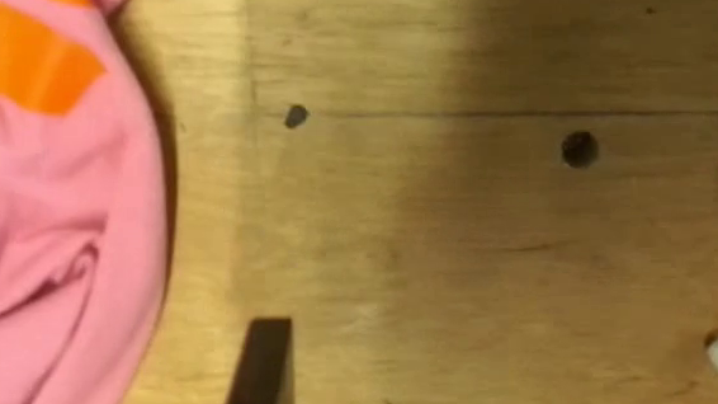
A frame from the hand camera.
How far does pixel x=28, y=188 lie from the point of view of this shot? Approximately 0.225 m.
depth from camera for pixel x=38, y=254 0.225 m from the camera.
Estimate depth: pixel x=475, y=300. Depth: 0.239 m.
Distance of pixel x=456, y=289 from the lens? 0.239 m or so.
depth of pixel x=704, y=62 Around 0.219 m.
I need to know: is pixel x=546, y=34 over 0.11 m from the camera? Return a boolean. True
what depth is pixel x=206, y=353 at Estimated at 0.249 m.
